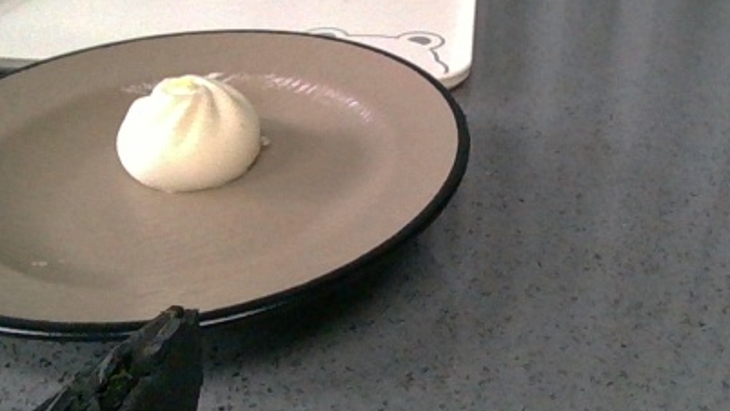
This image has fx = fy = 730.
- distance the tray at (202, 4) to the table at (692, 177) (inches): 15.9
- the bun est. width (inches): 2.3
